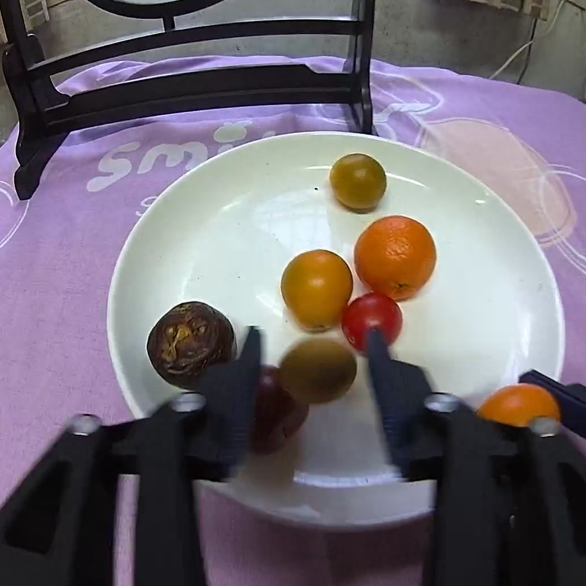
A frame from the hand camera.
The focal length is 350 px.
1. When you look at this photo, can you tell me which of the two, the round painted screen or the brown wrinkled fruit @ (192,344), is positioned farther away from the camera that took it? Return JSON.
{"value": "round painted screen"}
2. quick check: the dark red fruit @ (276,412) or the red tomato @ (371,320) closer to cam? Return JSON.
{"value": "dark red fruit"}
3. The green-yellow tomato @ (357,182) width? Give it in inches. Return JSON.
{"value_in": 1.5}
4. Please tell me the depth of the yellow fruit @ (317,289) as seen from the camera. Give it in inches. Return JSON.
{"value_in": 6.6}
